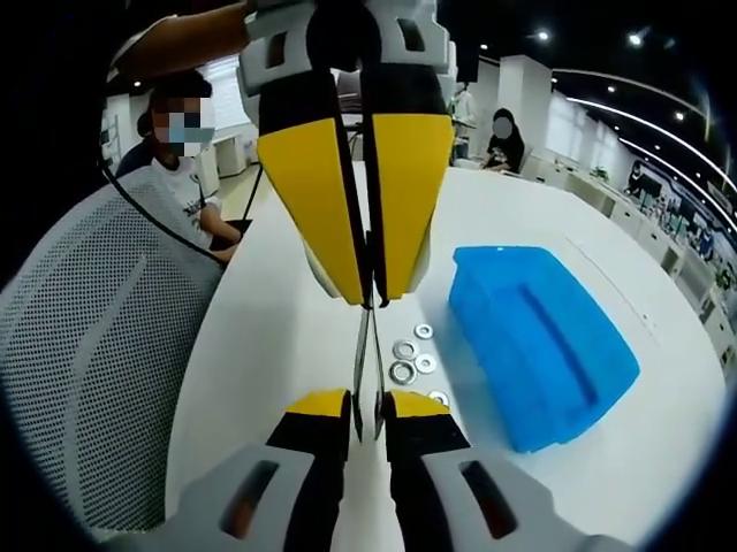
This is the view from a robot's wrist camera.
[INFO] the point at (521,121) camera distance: 271 cm
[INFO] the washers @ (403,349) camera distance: 18 cm
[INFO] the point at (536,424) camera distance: 9 cm
